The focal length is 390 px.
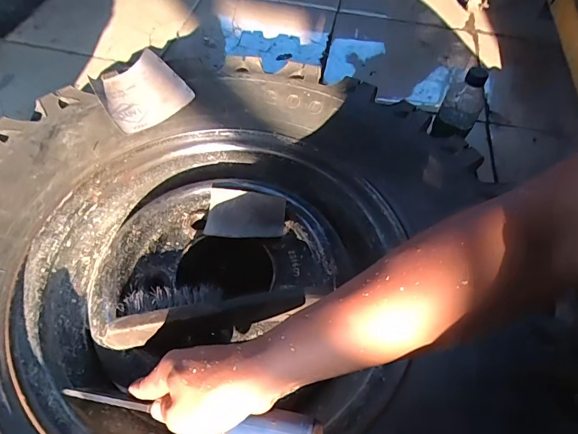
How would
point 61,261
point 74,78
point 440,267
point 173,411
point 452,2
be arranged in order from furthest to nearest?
point 452,2
point 74,78
point 61,261
point 173,411
point 440,267

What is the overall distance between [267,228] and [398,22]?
0.988 m

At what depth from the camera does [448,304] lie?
25.5cm

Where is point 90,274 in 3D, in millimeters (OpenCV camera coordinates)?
(-247, 71, 489)

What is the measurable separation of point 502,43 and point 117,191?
108.6 cm

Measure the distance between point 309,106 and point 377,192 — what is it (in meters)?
0.169

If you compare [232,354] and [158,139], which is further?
[158,139]

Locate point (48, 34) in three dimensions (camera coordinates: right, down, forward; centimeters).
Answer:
(-62.5, -47.4, 102.1)

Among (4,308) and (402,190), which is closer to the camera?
(4,308)

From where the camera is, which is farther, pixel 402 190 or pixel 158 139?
pixel 158 139

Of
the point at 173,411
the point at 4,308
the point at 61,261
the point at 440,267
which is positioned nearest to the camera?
the point at 440,267

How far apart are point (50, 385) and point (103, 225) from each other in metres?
0.212

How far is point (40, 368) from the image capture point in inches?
15.21

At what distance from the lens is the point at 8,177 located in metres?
0.473

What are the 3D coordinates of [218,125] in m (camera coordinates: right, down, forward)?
(-0.104, -0.136, 0.582)

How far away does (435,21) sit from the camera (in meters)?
1.233

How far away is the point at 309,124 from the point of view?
574 mm

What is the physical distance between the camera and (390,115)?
22.67 inches

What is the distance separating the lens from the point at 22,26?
1041 mm

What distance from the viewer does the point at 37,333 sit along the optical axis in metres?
0.404

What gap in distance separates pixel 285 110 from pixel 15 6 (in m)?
0.930

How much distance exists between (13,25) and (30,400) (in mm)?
1074

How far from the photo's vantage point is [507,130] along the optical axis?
0.895 m
